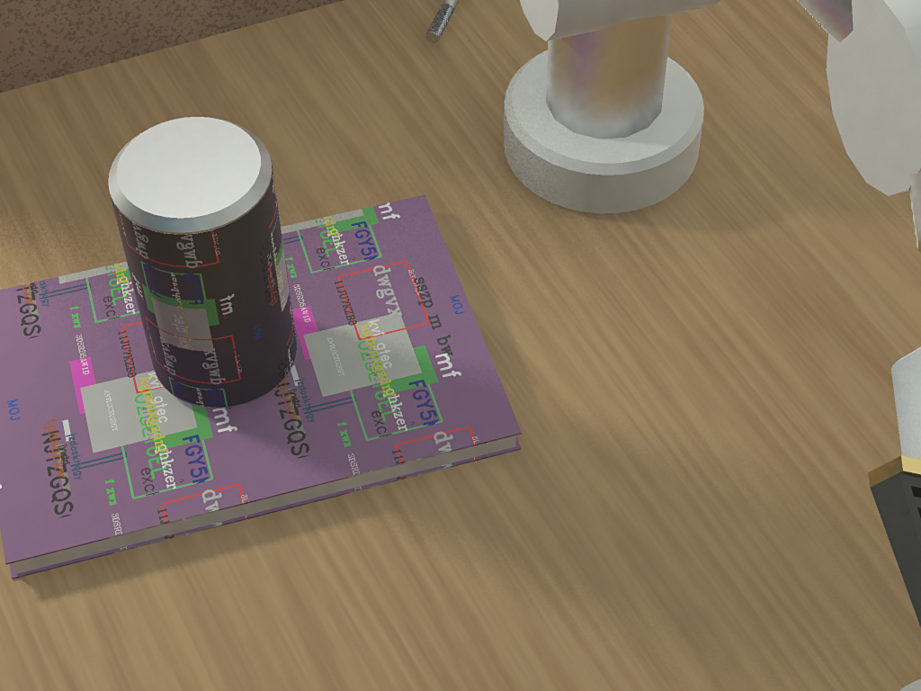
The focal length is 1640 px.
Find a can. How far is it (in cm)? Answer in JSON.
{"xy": [206, 259], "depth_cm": 65.5}
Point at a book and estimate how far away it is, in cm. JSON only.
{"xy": [306, 441], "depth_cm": 72.2}
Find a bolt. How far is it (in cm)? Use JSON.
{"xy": [441, 20], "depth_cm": 90.8}
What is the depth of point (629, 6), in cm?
73.7
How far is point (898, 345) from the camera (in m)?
0.769
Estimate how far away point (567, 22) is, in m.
0.734
